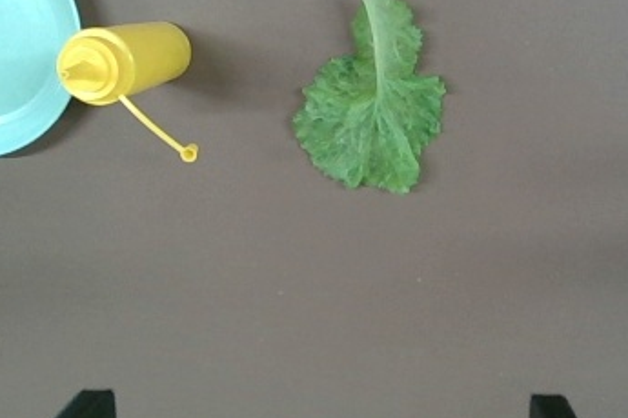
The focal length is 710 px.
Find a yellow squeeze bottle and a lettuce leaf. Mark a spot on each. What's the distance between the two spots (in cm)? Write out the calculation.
Yellow squeeze bottle: at (113, 62), depth ≈ 42.7 cm
Lettuce leaf: at (368, 117), depth ≈ 56.5 cm
Offset across the image ≈ 15.5 cm
Depth offset = 56.5 − 42.7 = 13.8 cm
Total distance = √(offset across the image² + depth offset²) = √(15.5² + 13.8²) = 20.8 cm
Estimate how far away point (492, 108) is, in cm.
57.7
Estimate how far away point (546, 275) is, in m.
0.609
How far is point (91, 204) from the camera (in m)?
0.600
